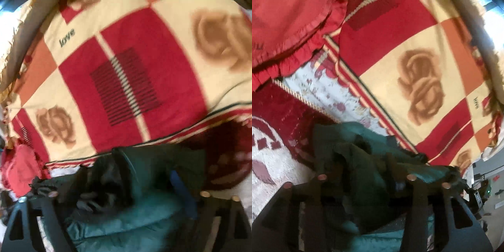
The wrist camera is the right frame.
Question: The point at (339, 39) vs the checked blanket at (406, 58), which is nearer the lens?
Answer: The point at (339, 39)

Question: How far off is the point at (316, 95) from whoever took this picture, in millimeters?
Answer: 244 mm

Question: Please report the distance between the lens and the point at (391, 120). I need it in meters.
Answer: 0.315 m

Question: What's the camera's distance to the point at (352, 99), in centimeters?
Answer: 26.7 cm

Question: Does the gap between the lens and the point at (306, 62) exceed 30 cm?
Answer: No

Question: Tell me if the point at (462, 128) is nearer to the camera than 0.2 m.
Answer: No

